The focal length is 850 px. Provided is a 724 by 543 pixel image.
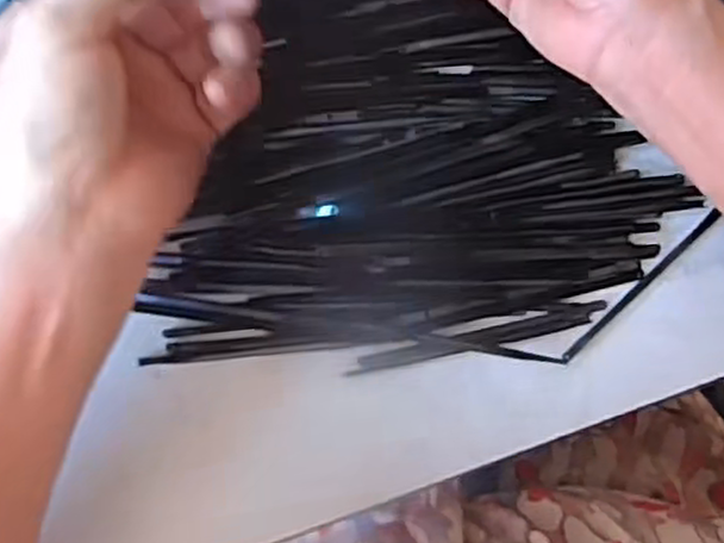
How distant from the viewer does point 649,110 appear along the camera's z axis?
268 millimetres

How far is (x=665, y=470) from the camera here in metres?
0.473

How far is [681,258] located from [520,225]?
6.7 cm

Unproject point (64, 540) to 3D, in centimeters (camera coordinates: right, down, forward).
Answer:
(-10.7, 10.1, 36.3)

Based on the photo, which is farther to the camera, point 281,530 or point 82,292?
point 281,530

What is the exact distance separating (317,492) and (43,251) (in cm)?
14.3

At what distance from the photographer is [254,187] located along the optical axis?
0.345 metres

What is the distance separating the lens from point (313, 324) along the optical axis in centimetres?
34.3

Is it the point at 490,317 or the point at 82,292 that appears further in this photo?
the point at 490,317

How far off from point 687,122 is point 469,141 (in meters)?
0.094

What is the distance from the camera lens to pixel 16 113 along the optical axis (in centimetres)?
26.5

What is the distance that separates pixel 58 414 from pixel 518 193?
0.174 m

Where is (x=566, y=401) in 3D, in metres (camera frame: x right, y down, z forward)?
(0.081, 0.051, 0.327)

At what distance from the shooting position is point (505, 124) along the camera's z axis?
332 millimetres

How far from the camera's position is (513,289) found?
331 mm

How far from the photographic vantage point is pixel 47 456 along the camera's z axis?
29.7 centimetres

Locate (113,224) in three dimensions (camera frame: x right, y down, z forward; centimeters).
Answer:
(-6.9, -1.5, 27.3)

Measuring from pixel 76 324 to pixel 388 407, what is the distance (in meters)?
0.117

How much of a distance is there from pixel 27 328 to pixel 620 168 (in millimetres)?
213

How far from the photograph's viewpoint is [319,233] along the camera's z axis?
0.341 metres

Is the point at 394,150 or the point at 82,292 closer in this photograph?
the point at 82,292
